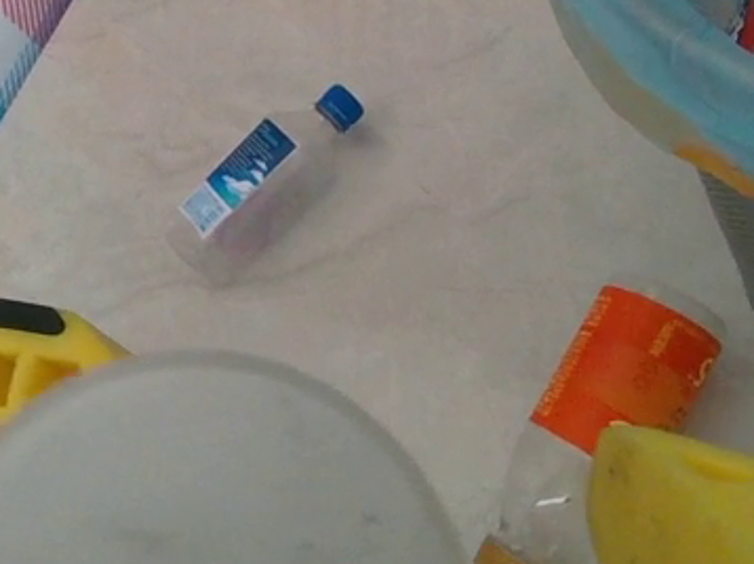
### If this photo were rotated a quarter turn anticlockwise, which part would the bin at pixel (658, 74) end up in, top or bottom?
top

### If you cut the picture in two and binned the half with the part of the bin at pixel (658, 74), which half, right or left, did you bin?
right

